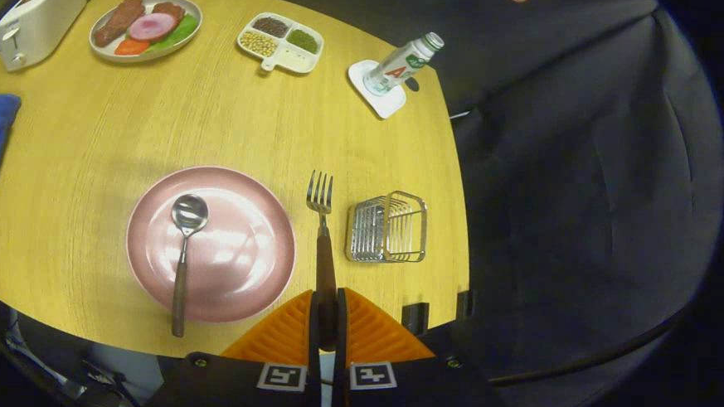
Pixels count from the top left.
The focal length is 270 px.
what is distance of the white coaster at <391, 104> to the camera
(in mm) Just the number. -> 550
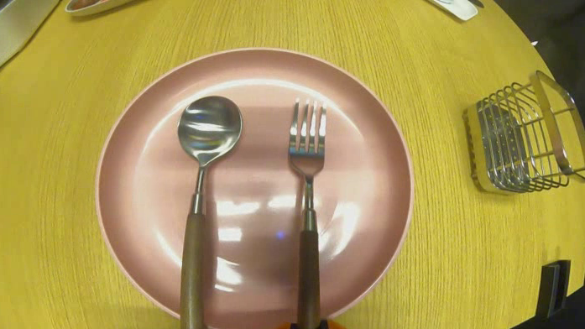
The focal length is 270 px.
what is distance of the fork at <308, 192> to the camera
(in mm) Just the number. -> 168
